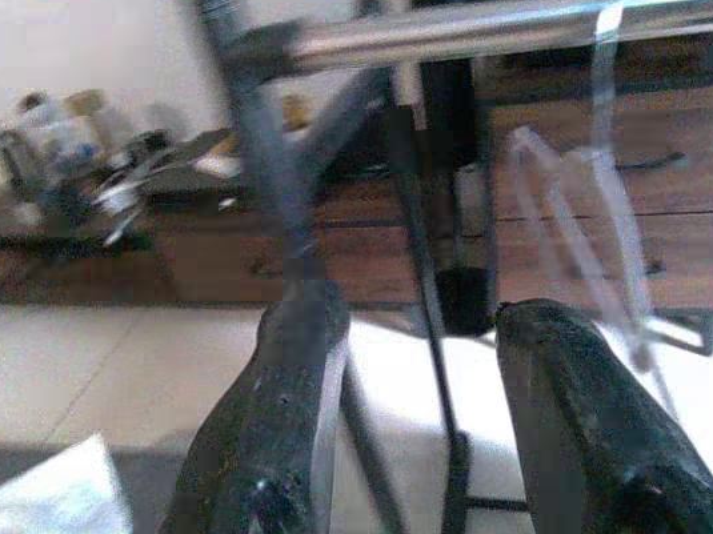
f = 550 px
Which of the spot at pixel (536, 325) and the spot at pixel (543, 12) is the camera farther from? spot at pixel (543, 12)
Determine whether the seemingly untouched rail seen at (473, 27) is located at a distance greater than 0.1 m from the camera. Yes.
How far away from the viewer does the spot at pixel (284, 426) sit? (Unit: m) 0.063
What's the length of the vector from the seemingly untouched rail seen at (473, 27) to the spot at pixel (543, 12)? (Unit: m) 0.027
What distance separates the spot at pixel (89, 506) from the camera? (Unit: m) 0.582
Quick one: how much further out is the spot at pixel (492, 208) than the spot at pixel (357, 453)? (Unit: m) 0.434
